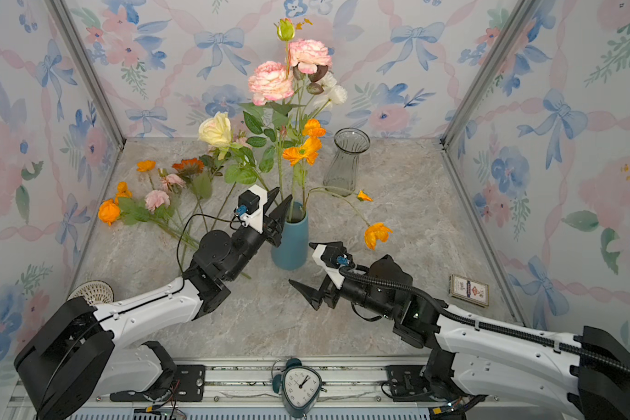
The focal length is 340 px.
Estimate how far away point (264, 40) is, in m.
0.99
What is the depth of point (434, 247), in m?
0.97
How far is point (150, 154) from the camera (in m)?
1.20
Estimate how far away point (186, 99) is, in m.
1.14
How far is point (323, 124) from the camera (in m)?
1.22
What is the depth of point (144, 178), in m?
1.13
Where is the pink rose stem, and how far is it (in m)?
(153, 199), 0.996 m
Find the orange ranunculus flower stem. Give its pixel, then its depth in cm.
(122, 206), 101.0 cm
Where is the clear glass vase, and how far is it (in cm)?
(340, 177), 111.4 cm
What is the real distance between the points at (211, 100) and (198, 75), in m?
0.10
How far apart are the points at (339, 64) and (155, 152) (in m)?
0.68
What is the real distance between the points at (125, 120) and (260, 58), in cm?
53.0
